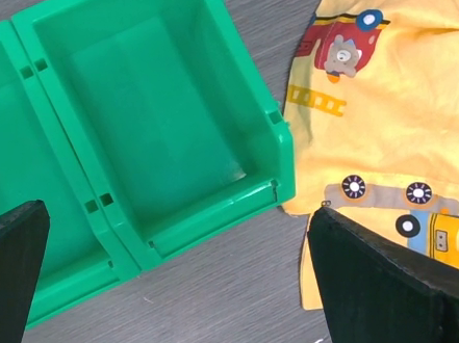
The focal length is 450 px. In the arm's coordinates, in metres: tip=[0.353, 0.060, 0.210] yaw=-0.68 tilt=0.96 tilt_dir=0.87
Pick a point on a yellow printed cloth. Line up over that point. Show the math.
Yellow printed cloth: pixel (439, 152)
Where the gripper would land: (173, 208)
Gap right in the picture ≈ 0.190 m
Gap up in the picture ≈ 0.039 m
Picture right, in the arm's axes = (cos(yaw), sin(yaw)) = (cos(-0.68), sin(-0.68)) = (0.778, -0.629)
Picture up, in the arm's axes = (-sin(yaw), cos(yaw)) = (0.629, 0.778)
Move = gap right × picture right + gap up × picture up = 0.190 × (0.778, -0.629) + 0.039 × (0.629, 0.778) = (0.172, -0.089) m
Target = tip + move = (0.353, 0.060) + (0.172, -0.089) = (0.525, -0.029) m
Distance to move = √(0.172² + (-0.089)²) = 0.194 m
Lined up already (within 0.02 m)? 0.194 ≥ 0.02, so no
